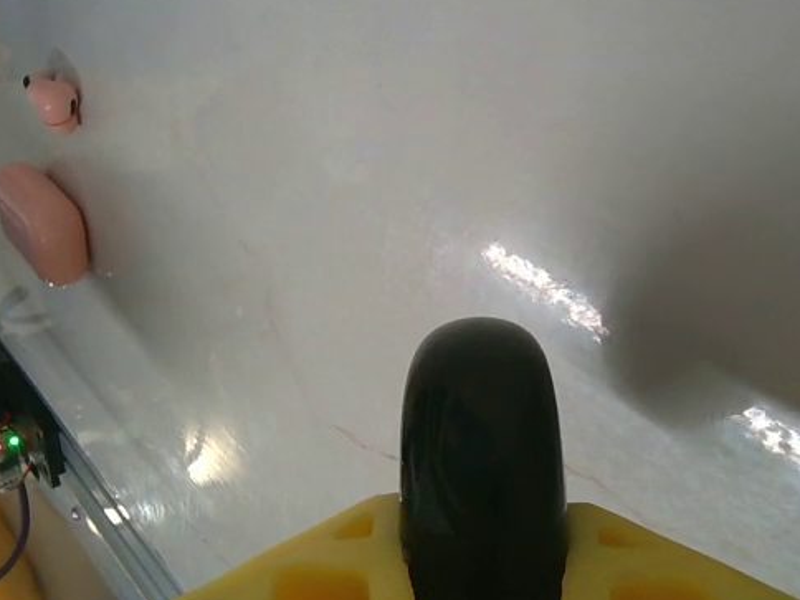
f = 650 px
- Going by the photo, to move the salmon-pink earbud to where the round glossy black charging case at <480, 457> is, would you go right or left?
[A] left
[B] right
- B
- If the goal is to move the gripper toward the pink case at <40, 222>, is the correct sideways direction left or right?
[A] left
[B] right
- A
- With the salmon-pink earbud as the destination, does the round glossy black charging case at <480, 457> travel closer to the camera or farther from the camera?
[A] closer
[B] farther
- B
- Relative to where the pink case at <40, 222> is, is the round glossy black charging case at <480, 457> closer to the lens or farther from it?
[A] farther
[B] closer
- B
